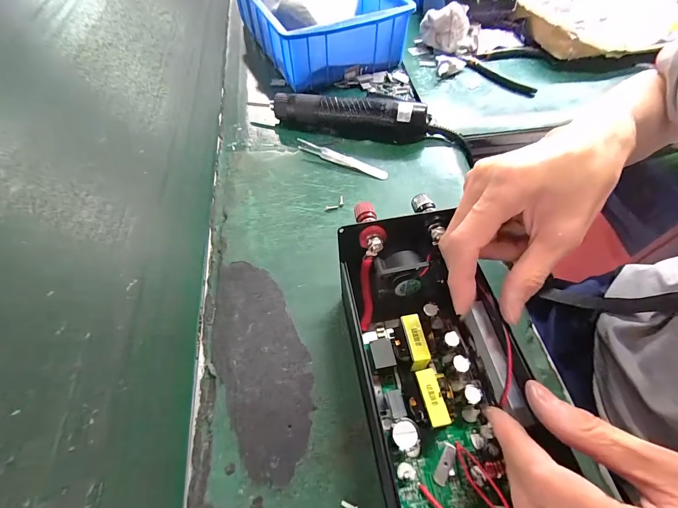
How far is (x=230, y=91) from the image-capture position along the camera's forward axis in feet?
1.550

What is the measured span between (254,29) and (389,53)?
0.722ft

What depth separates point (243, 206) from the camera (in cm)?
34.6

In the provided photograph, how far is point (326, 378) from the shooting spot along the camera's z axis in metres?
0.250

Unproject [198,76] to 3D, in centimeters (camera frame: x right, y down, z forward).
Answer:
(-24.3, -30.8, 54.7)

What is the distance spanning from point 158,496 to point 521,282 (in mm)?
1115

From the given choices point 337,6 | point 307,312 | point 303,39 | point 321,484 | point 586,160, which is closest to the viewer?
point 586,160

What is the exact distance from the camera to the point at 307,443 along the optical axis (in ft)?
0.739

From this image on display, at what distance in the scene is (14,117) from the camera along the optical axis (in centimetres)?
95.3

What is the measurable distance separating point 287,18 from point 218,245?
0.373m

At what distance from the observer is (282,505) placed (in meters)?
0.206

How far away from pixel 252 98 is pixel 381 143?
0.210 metres

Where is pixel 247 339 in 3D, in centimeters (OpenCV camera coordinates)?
(-7.7, 7.2, 26.6)

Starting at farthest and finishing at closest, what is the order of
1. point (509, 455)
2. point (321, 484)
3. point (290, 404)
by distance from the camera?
1. point (290, 404)
2. point (321, 484)
3. point (509, 455)

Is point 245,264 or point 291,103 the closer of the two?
point 245,264

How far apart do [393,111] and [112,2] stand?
2.333 feet

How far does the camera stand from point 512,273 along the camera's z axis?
20.5 cm

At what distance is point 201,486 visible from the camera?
0.213 metres

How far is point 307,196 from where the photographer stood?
1.164 ft

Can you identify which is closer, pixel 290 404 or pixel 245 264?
pixel 290 404

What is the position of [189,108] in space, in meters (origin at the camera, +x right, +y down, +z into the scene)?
(-0.259, -0.252, 0.548)

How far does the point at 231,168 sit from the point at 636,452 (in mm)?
406

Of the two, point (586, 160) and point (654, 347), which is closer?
point (586, 160)
